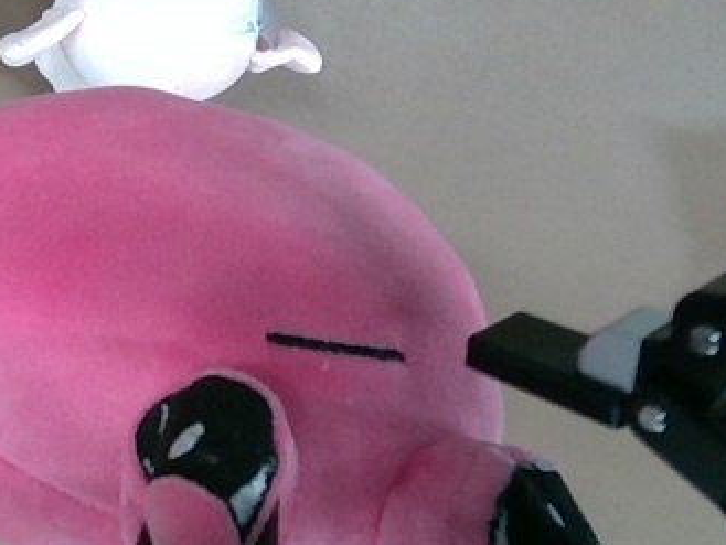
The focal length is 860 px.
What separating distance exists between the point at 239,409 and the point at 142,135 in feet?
0.29

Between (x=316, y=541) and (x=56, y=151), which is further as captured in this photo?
(x=56, y=151)

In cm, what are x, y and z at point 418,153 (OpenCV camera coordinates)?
(4.2, -9.4, 68.0)

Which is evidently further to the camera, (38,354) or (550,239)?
(550,239)

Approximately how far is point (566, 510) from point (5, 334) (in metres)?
0.12

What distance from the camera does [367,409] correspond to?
18.4cm

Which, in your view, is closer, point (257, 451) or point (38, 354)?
point (257, 451)

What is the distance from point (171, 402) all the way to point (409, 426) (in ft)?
0.19

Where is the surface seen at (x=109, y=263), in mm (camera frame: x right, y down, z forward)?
(-55, -2, 181)

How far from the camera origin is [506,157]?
72.3cm

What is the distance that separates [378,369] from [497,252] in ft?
1.89

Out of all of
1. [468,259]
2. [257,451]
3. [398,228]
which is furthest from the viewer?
[468,259]

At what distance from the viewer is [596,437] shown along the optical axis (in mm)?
903

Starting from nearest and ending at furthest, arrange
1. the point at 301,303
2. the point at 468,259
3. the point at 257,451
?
the point at 257,451, the point at 301,303, the point at 468,259

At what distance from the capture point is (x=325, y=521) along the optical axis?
177 millimetres

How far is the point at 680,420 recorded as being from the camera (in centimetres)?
19.0

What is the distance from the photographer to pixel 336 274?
0.20 metres

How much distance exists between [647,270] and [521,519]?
0.72m

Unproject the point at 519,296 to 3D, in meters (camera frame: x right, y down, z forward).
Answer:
(0.138, 0.021, 0.785)

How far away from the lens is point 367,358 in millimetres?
189

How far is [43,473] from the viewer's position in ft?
0.56

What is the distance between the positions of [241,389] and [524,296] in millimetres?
657

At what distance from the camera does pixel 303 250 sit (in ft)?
0.64
